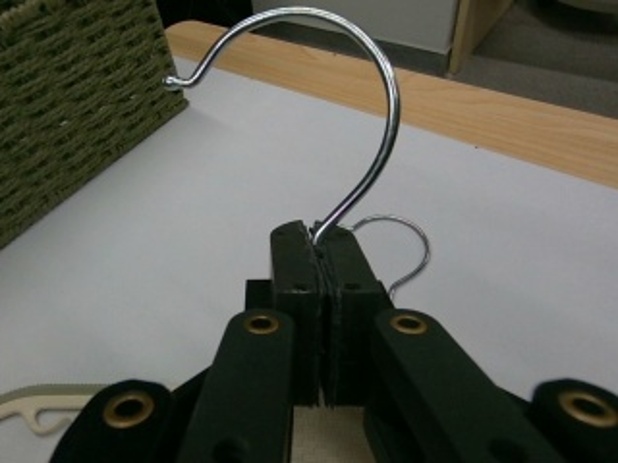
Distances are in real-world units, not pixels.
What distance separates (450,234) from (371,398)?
0.181 meters

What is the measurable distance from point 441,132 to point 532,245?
12.9 cm

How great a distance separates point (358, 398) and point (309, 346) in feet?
0.051

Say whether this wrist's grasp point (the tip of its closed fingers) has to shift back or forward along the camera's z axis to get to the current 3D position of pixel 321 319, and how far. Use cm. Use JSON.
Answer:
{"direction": "back", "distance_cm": 2.9}

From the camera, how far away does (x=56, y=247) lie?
26.6 cm

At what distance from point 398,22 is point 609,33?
0.696 metres

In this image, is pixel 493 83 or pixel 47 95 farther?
pixel 493 83

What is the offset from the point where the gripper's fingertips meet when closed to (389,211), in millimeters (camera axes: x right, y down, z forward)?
(49, -19, 148)

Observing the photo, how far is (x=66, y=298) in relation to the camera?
24.0cm

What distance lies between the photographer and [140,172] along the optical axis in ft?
1.003

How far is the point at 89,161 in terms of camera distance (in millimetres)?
295

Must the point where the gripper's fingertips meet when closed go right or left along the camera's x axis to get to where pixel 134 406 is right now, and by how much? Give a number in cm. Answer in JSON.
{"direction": "left", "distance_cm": 2.3}

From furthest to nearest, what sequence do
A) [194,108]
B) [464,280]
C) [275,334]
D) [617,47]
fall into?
[617,47], [194,108], [464,280], [275,334]

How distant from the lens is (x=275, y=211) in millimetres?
269

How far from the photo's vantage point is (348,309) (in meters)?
0.081

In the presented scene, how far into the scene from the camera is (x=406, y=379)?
63 millimetres

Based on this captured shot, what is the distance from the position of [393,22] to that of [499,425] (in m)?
1.488

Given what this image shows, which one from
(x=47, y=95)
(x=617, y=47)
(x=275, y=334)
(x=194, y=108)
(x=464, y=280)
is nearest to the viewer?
(x=275, y=334)

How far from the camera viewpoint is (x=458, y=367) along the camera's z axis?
0.064 meters

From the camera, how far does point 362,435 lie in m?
0.182

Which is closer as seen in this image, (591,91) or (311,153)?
(311,153)

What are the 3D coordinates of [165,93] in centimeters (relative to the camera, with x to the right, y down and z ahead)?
(-11.6, -11.2, 32.9)

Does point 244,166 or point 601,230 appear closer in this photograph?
point 601,230

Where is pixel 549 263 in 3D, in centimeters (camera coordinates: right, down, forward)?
(12.4, 1.7, 22.9)

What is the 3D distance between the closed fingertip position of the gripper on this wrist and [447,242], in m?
0.152

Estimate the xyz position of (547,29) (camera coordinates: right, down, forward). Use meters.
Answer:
(0.809, -0.690, 1.501)
